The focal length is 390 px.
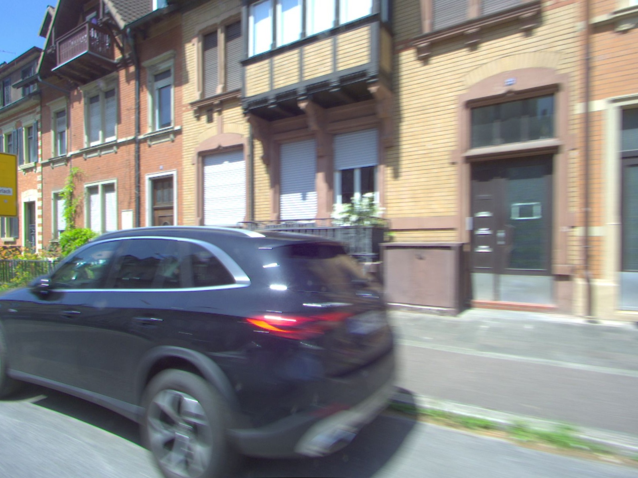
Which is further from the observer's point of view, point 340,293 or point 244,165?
point 244,165

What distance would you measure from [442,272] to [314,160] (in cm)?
420

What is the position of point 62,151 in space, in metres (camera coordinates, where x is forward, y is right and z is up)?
(16.25, -11.00, 3.59)

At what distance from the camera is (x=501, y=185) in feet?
24.6

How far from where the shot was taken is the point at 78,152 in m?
14.7

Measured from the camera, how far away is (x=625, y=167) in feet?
21.5

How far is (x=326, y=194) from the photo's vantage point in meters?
9.17

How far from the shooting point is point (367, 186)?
14.1 meters

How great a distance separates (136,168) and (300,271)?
12.2m

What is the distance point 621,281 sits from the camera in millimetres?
6586

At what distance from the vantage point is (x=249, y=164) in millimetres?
10422

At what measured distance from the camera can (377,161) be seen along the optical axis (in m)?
8.78

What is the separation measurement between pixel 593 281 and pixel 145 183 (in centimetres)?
1221

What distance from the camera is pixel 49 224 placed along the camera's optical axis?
53.3ft

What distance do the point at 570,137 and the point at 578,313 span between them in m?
2.80

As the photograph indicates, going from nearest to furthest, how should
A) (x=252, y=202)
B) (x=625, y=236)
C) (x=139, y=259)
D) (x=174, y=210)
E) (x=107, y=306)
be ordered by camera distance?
(x=107, y=306)
(x=139, y=259)
(x=625, y=236)
(x=252, y=202)
(x=174, y=210)

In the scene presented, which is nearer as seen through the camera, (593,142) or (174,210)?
(593,142)

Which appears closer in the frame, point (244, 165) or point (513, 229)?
point (513, 229)

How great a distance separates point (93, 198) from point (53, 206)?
3157 millimetres

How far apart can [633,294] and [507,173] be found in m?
2.70

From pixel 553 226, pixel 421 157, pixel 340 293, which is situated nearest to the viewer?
pixel 340 293

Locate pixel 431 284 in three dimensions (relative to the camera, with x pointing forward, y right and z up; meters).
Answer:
(7.13, 2.00, -0.78)

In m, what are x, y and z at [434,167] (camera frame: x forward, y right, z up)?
(7.94, 2.28, 1.35)
